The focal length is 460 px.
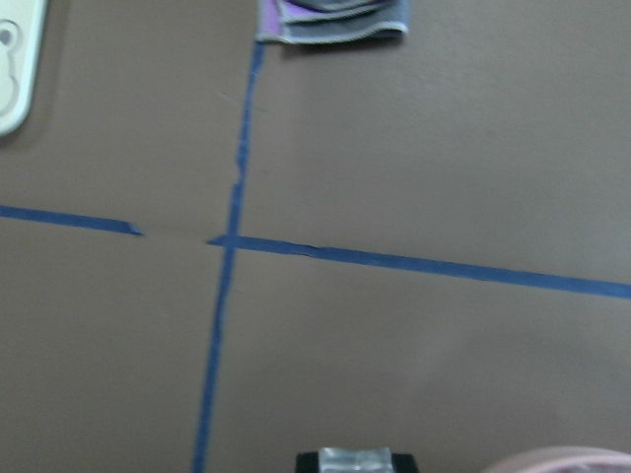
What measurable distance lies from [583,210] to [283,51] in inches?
10.16

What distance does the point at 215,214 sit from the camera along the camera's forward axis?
363 mm

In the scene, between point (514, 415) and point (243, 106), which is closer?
point (514, 415)

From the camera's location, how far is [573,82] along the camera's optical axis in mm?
336

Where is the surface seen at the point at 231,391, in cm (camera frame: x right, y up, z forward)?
(-6.5, -11.9, 34.6)

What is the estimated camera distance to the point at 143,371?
0.357m

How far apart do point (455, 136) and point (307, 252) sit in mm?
143

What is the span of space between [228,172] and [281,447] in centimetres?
21.4

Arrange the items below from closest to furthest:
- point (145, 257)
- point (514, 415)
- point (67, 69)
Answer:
point (514, 415), point (145, 257), point (67, 69)

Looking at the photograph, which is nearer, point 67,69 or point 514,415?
point 514,415

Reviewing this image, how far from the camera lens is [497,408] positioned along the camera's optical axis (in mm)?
320

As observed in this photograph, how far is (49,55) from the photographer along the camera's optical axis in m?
0.399

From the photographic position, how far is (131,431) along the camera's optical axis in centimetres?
35.3

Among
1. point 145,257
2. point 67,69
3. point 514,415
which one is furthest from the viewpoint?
point 67,69

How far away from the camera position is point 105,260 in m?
0.372

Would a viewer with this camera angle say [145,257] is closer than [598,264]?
No

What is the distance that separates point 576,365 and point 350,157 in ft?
0.718

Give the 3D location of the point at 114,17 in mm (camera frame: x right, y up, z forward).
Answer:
(-175, 189, 395)

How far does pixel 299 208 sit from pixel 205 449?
196 millimetres

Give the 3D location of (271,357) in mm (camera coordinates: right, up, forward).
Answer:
(-34, -92, 345)

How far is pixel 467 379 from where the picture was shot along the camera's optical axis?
32.5 centimetres

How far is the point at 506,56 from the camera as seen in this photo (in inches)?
13.58

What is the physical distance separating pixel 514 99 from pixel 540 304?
0.153 metres
